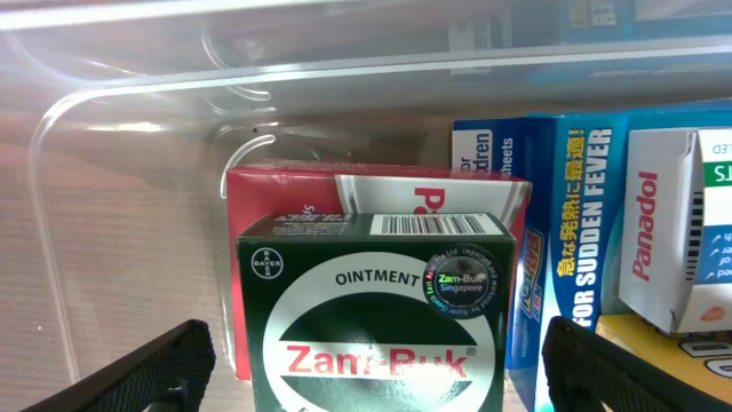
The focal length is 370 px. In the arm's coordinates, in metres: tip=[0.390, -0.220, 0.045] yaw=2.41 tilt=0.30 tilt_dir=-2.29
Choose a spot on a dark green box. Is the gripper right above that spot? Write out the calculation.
Dark green box: at (378, 287)
Going straight down, the gripper lands at: (364, 338)
Gap right in the image ≈ 0.004 m
Gap up in the image ≈ 0.017 m
Image right, in the arm's axes = (cos(yaw), sin(yaw)) = (cos(2.41), sin(2.41)) = (-0.744, 0.668)
Image up, in the arm's axes = (-sin(yaw), cos(yaw)) = (-0.668, -0.744)
Move = gap right · image right + gap up · image up = 0.004 · (-0.744, 0.668) + 0.017 · (-0.668, -0.744) = (-0.014, -0.010) m
New position = tip + move = (0.390, -0.220) + (-0.014, -0.010) = (0.376, -0.230) m
Length of the move = √((-0.014)² + (-0.010)²) = 0.017 m
Lined up (within 0.02 m)? 0.017 < 0.02, so yes
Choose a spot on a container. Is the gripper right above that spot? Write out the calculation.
Container: at (164, 90)
Going straight down, the gripper lands at: (364, 338)
Gap right in the image ≈ -0.077 m
Gap up in the image ≈ 0.069 m
Image right, in the arm's axes = (cos(yaw), sin(yaw)) = (cos(2.41), sin(2.41)) = (-0.744, 0.668)
Image up, in the arm's axes = (-sin(yaw), cos(yaw)) = (-0.668, -0.744)
Move = gap right · image right + gap up · image up = -0.077 · (-0.744, 0.668) + 0.069 · (-0.668, -0.744) = (0.011, -0.103) m
New position = tip + move = (0.390, -0.220) + (0.011, -0.103) = (0.401, -0.323) m
Length of the move = √(0.011² + (-0.103)²) = 0.104 m
Lined up (within 0.02 m)? 0.104 ≥ 0.02, so no
